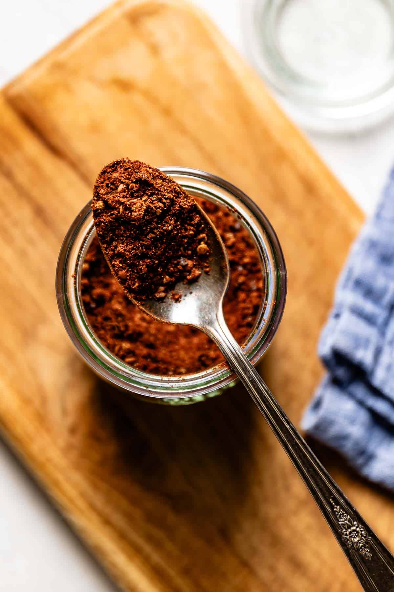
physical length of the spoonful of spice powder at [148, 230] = 44 mm
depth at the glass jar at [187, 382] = 257 mm
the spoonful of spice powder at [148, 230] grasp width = 30 mm
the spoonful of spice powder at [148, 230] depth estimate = 244 mm
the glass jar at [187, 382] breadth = 70 mm
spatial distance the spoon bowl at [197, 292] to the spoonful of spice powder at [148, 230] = 25 mm
